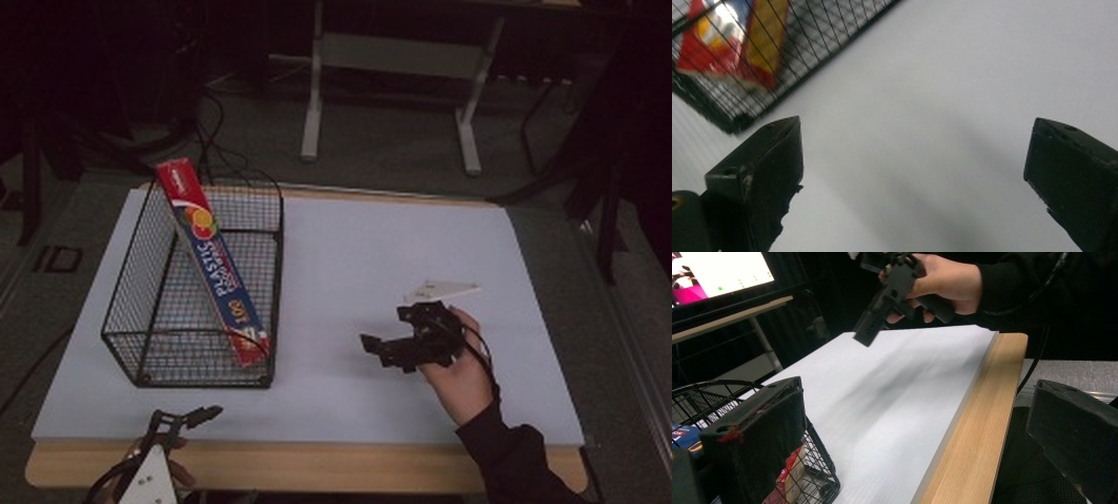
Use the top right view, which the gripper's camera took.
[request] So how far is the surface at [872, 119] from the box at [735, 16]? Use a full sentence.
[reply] Going straight from the surface at [872, 119] to the box at [735, 16] covers 12.7 cm.
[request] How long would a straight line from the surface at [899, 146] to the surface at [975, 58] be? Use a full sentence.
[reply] Going straight from the surface at [899, 146] to the surface at [975, 58] covers 10.7 cm.
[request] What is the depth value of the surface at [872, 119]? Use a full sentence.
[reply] The surface at [872, 119] sits 23.4 cm from the camera.
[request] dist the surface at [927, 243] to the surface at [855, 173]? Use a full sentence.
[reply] The surface at [855, 173] lies at a distance from the surface at [927, 243] of about 7.0 cm.
